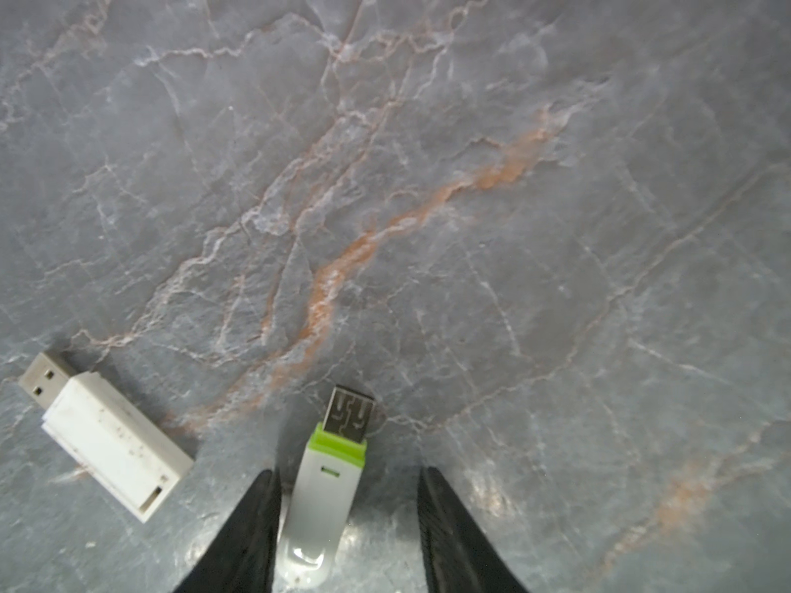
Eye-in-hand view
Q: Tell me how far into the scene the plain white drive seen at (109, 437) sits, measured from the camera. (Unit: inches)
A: 3.7 in.
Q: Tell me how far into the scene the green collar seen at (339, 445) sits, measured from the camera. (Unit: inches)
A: 3.6 in.
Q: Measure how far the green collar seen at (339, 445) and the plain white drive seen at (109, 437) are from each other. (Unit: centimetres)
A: 6.5 cm.
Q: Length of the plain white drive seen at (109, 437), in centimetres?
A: 5.4 cm.
